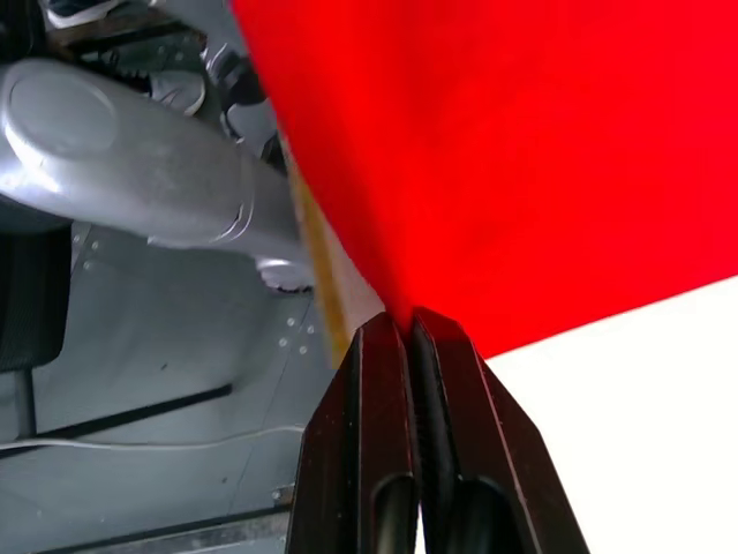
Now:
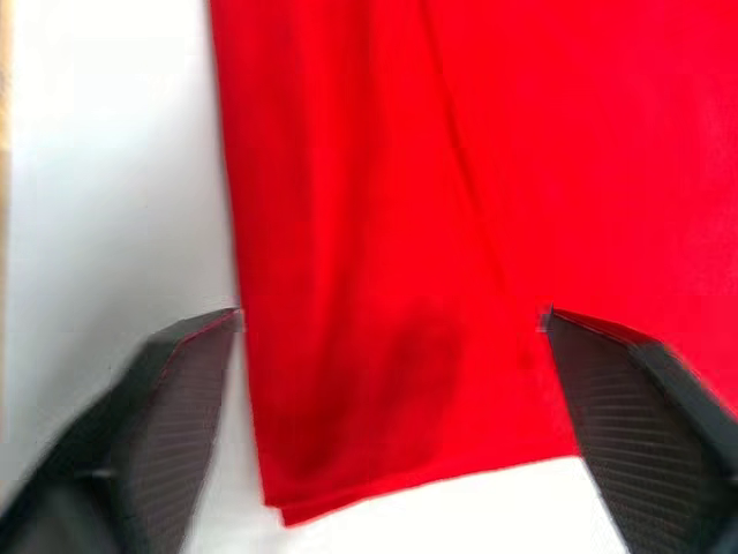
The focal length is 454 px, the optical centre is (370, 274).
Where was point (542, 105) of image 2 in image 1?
out of view
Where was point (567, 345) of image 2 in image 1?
on the gripper
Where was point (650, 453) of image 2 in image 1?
on the gripper
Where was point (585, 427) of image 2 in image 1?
on the gripper
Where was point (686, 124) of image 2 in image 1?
out of view
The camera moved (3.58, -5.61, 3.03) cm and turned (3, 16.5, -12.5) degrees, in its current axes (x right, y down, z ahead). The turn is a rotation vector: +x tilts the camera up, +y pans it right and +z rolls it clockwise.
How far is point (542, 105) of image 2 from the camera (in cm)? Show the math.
Same point in image 1: out of view, so can't triangulate
Depth by eye ≈ 15.8 cm
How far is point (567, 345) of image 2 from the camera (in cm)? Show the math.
Same point in image 1: it moves with the camera, so can't triangulate
Depth by eye ≈ 9.1 cm
